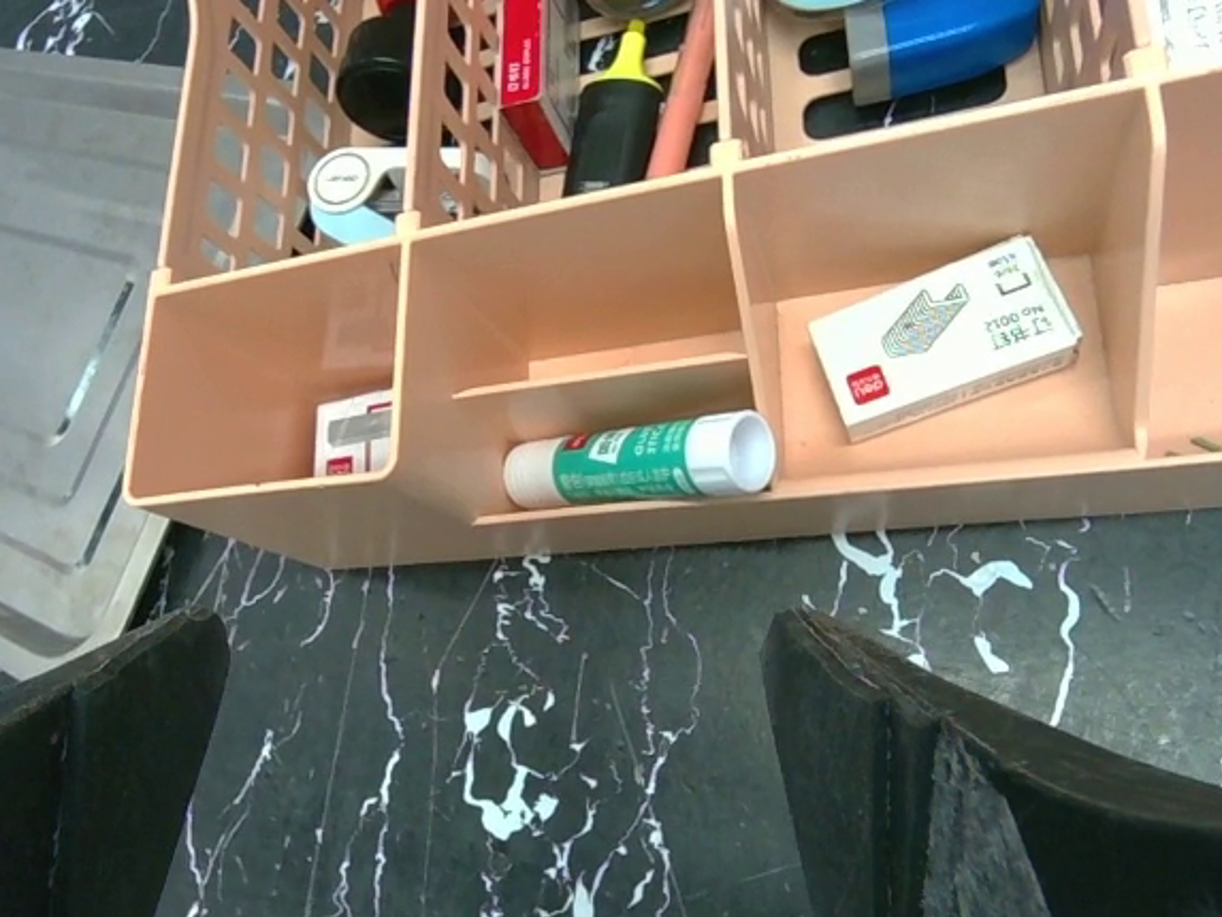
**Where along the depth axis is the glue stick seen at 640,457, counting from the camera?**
Around 229 millimetres

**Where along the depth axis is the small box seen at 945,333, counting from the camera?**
Around 219 millimetres

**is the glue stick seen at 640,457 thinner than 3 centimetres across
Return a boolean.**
True

